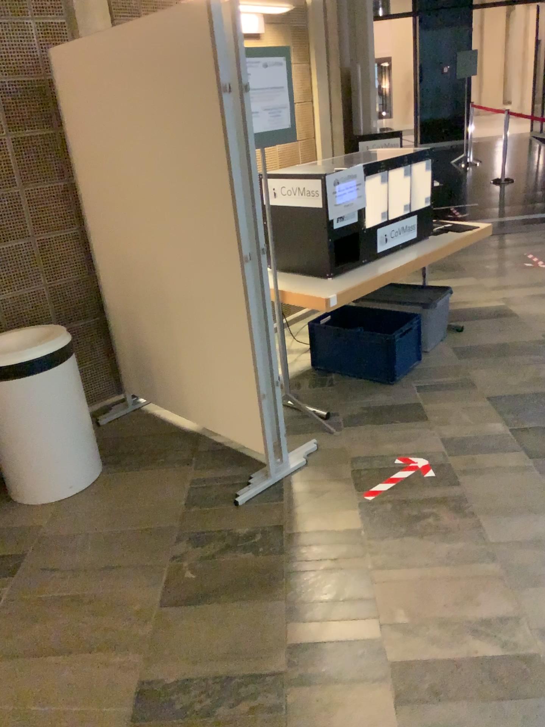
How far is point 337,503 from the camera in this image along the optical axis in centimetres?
256

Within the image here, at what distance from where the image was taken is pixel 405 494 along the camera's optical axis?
2.56 meters

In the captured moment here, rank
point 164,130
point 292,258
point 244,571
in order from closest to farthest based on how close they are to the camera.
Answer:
point 244,571
point 164,130
point 292,258

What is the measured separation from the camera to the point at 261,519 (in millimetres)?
2508

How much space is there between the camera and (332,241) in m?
3.08

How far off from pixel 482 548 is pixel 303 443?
1034mm

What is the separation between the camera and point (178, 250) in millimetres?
2633

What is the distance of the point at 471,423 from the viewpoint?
119 inches

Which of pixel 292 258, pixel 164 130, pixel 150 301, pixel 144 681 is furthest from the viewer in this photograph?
pixel 292 258

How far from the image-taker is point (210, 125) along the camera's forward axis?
2.22 m

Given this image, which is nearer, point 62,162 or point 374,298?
point 62,162

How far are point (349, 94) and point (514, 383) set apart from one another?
2.88 m

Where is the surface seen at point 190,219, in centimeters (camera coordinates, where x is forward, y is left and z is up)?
(249, 34, 57)

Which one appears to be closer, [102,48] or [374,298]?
[102,48]

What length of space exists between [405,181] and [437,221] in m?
0.60

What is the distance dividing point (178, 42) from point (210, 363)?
4.32 feet

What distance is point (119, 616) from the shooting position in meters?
2.09

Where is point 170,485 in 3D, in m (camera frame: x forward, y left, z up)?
(2.82, 0.47, -0.61)

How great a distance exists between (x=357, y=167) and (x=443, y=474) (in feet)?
5.38

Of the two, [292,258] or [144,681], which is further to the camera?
[292,258]

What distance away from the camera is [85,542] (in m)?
2.48

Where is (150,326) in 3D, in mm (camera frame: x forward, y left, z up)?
(3066, 616, 148)

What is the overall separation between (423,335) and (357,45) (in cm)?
256
